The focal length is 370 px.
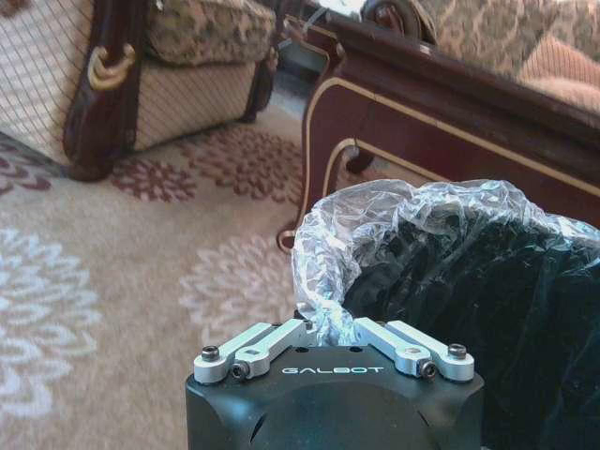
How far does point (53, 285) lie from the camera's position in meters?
0.611

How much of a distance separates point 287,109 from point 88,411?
1.732 meters

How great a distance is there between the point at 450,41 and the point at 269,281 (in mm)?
2011

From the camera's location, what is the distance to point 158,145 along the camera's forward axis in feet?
3.750

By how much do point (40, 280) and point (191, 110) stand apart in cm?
68.9

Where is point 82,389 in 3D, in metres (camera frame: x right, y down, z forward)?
(-0.295, 0.215, 0.493)

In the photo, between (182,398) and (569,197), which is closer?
(182,398)

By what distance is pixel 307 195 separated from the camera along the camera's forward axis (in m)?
0.826

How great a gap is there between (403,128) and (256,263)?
0.418 m

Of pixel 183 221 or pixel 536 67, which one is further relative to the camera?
pixel 536 67

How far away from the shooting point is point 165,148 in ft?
3.739

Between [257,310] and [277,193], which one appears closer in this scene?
[257,310]

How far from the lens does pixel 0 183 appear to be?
0.770 m

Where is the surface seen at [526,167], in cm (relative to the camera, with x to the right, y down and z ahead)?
(39.8, -11.1, 64.7)

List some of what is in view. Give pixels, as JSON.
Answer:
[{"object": "liner", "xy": [375, 217]}]

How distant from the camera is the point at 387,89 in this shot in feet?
2.189

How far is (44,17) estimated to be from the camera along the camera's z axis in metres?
0.692

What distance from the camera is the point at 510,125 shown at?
2.046ft
